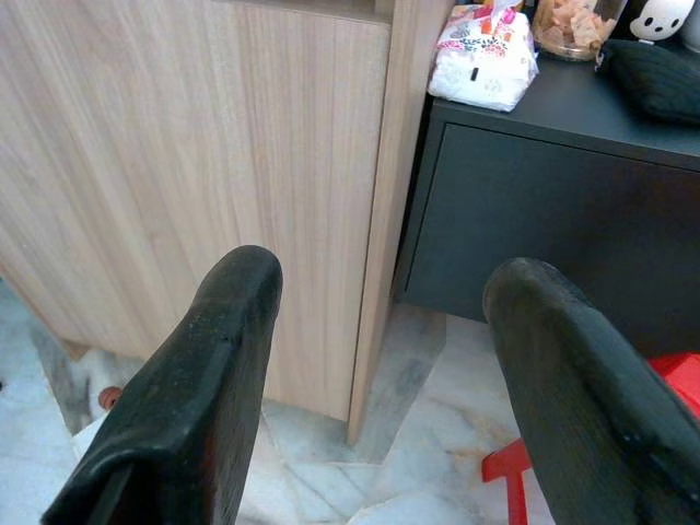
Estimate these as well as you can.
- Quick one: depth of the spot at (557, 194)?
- 516 mm
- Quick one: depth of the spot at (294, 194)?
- 397 mm
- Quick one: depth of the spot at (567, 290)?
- 83 mm
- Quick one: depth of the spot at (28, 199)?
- 517 mm
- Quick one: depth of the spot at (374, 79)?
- 304 mm
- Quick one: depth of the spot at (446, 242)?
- 611 mm
